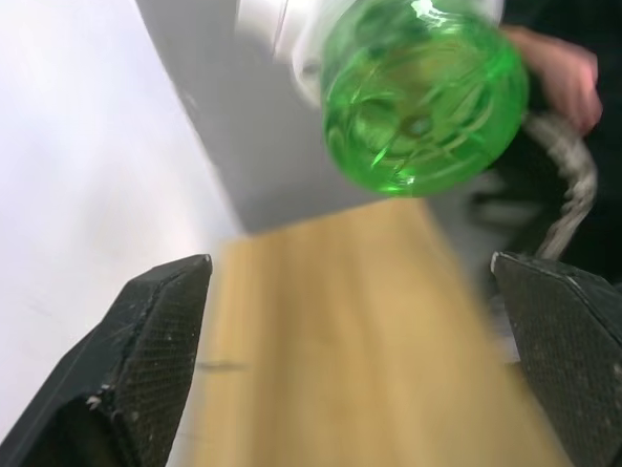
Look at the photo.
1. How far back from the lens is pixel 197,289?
Pixel 197,289 is at a depth of 9.3 cm.
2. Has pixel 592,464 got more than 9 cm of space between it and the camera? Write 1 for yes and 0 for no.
0
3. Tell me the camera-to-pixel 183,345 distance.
Pixel 183,345 sits 8.2 cm from the camera.
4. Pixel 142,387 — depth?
From the lens, pixel 142,387 is about 6.4 cm away.
